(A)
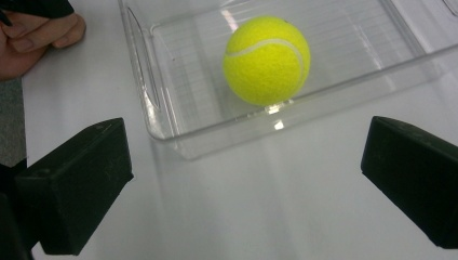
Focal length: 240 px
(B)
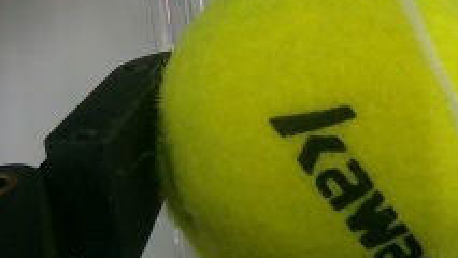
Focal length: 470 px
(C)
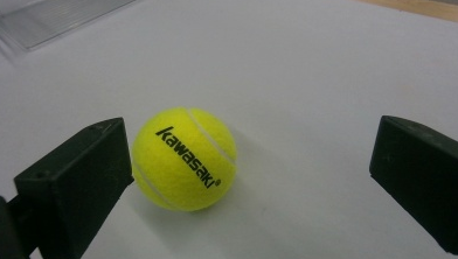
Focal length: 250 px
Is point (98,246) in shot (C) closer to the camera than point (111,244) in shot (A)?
Yes
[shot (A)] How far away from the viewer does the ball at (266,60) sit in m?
Approx. 0.165 meters
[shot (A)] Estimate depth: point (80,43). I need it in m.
Approx. 0.255 meters
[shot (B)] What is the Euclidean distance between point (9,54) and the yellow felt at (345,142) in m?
Approx. 0.213 meters
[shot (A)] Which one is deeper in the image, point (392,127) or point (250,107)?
Point (250,107)
